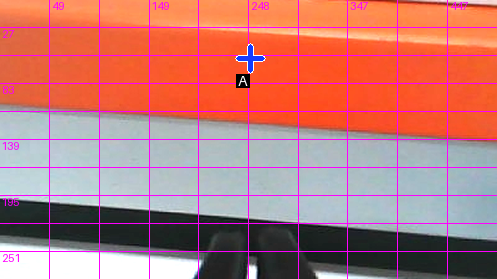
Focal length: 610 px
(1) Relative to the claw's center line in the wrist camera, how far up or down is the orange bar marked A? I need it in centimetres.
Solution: 3.1 up
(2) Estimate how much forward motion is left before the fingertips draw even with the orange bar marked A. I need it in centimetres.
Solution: 4.8
